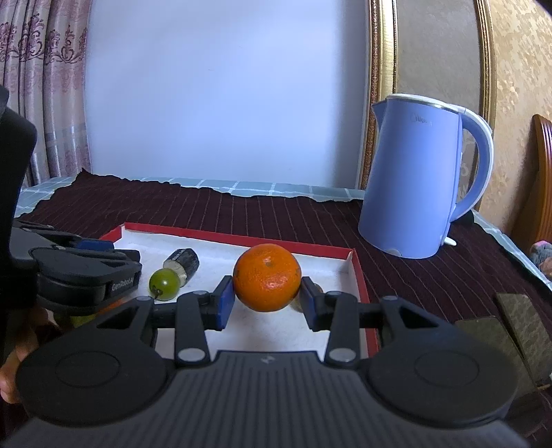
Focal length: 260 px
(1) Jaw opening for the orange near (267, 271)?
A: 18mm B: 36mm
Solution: B: 36mm
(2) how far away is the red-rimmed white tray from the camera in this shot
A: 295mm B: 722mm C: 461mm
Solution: A: 295mm
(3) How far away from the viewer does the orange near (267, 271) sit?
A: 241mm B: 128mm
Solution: B: 128mm
